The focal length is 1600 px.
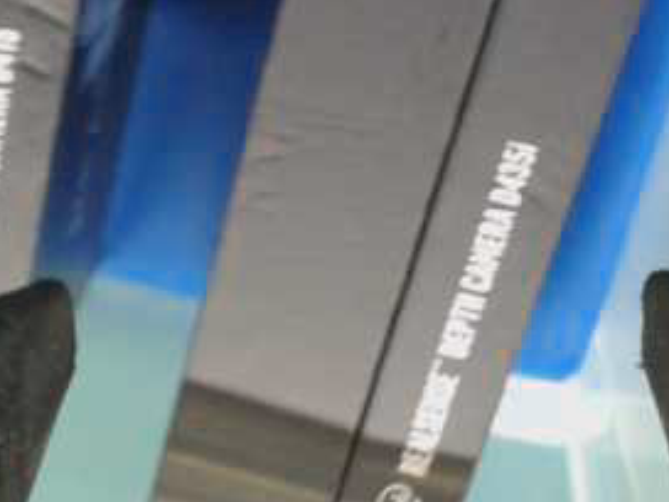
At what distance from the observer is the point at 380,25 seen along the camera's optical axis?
0.239 m

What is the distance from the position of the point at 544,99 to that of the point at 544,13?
0.013 m

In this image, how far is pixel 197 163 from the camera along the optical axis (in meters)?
0.346

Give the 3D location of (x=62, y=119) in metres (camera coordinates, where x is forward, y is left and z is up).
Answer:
(0.256, 0.043, 0.021)

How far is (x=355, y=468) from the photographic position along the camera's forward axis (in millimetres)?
267

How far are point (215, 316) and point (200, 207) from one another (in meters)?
0.092

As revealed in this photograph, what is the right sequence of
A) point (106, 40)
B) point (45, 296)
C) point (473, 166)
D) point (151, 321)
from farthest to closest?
point (151, 321), point (106, 40), point (473, 166), point (45, 296)

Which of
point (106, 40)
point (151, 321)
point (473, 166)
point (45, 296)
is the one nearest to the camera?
point (45, 296)

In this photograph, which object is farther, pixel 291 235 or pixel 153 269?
pixel 153 269

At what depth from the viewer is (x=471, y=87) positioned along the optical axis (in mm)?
241

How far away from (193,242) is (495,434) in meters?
0.080

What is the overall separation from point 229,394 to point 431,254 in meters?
0.042

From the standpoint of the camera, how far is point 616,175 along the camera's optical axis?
1.093ft

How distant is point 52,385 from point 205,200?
0.186m

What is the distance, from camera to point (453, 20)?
0.237m

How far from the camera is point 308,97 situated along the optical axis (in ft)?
0.801

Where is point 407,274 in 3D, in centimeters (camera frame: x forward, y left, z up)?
(25.4, -1.2, -0.4)

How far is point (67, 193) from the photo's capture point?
283mm

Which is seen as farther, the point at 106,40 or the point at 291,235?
the point at 106,40

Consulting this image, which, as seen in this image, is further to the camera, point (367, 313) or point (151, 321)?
point (151, 321)

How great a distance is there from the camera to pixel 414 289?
10.01 inches

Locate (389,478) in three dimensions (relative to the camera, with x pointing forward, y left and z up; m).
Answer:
(0.267, -0.009, -0.038)

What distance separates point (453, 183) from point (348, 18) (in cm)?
3.0
